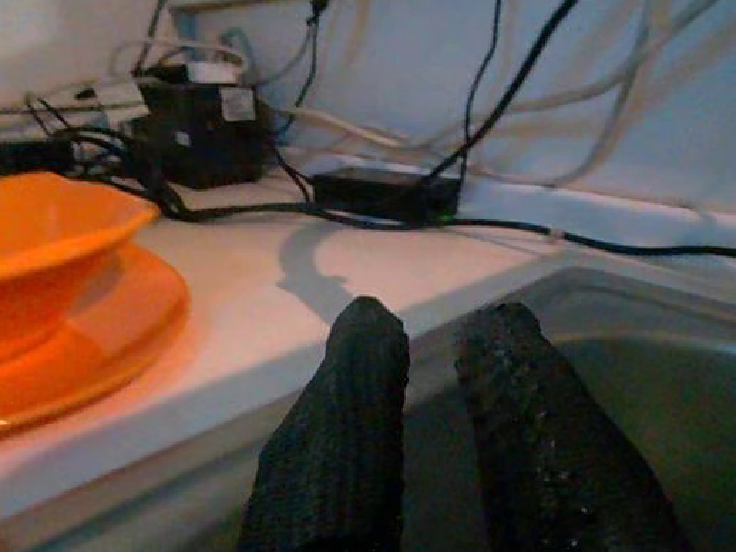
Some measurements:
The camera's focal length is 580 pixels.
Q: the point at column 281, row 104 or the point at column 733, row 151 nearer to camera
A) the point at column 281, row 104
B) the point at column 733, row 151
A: B) the point at column 733, row 151
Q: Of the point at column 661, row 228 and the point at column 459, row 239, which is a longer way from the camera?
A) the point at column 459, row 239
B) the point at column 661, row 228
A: A) the point at column 459, row 239
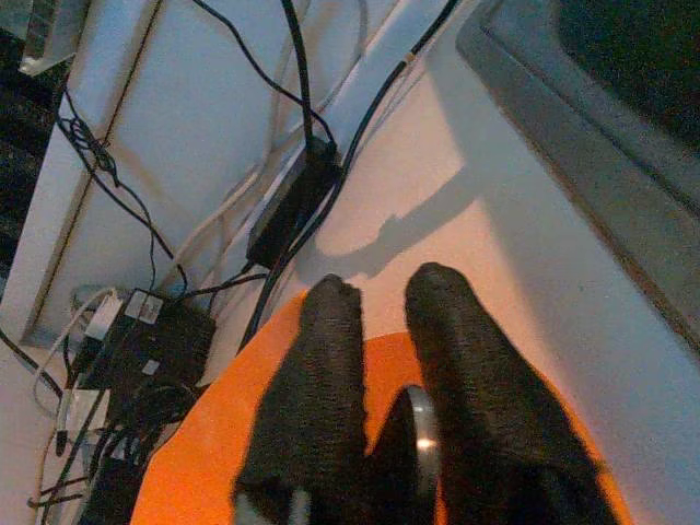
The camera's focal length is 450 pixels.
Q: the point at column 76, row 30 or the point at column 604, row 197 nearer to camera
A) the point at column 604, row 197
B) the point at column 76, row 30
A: A) the point at column 604, row 197
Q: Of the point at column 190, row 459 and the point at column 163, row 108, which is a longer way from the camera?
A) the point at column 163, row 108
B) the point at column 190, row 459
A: A) the point at column 163, row 108
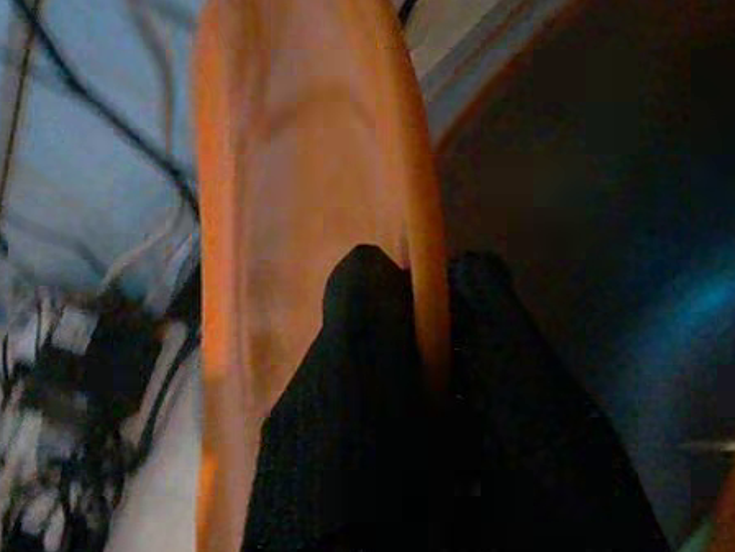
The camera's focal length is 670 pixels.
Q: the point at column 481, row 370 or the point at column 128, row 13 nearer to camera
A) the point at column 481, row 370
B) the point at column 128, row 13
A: A) the point at column 481, row 370
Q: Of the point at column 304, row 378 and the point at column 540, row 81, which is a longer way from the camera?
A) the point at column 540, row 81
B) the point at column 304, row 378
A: A) the point at column 540, row 81
